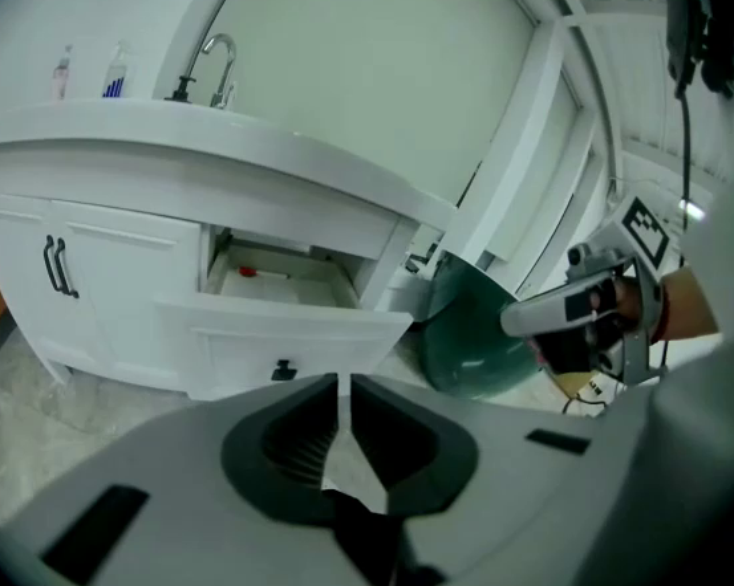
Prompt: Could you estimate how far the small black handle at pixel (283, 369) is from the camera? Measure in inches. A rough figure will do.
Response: 9 inches.

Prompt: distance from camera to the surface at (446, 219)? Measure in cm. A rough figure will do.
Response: 32 centimetres.

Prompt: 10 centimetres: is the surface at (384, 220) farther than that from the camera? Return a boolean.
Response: True

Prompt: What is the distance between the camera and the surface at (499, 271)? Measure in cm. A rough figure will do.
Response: 176 centimetres.

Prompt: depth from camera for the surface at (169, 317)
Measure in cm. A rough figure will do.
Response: 15 centimetres.

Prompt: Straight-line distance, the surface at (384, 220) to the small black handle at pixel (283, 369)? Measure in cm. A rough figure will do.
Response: 26 centimetres.

